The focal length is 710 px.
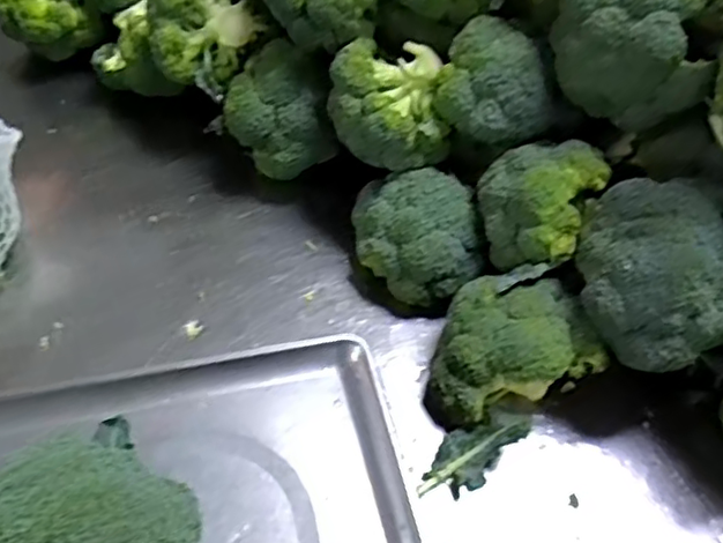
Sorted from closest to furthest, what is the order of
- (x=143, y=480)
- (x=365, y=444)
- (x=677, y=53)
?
1. (x=143, y=480)
2. (x=365, y=444)
3. (x=677, y=53)

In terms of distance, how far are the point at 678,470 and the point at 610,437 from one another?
5.6cm

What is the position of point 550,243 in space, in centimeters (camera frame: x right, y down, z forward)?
(14.6, -2.2, 54.7)

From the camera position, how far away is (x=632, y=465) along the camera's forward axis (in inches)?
22.15

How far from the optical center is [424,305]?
0.622 metres

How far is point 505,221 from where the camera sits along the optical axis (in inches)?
22.30

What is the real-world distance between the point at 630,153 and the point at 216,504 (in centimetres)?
45.1

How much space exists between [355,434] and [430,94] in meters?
0.308

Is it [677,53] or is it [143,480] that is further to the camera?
[677,53]

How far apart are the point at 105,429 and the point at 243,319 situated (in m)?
0.213

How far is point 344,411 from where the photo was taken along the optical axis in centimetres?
45.1

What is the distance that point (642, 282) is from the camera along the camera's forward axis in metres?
0.479

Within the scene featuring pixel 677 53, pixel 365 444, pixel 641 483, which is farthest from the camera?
pixel 641 483

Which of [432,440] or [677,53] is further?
[432,440]

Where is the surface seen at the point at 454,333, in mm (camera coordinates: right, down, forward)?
(73, 49, 559)

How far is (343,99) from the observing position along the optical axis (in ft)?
1.949

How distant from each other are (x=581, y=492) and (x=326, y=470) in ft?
0.748

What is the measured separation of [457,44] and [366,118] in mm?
97

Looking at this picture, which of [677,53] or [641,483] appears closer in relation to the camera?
[677,53]

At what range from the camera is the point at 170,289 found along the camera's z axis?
63.5 centimetres

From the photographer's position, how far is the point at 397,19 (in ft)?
2.085

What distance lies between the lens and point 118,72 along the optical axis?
73.2cm

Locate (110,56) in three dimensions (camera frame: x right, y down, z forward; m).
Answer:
(-0.263, -0.225, 0.740)
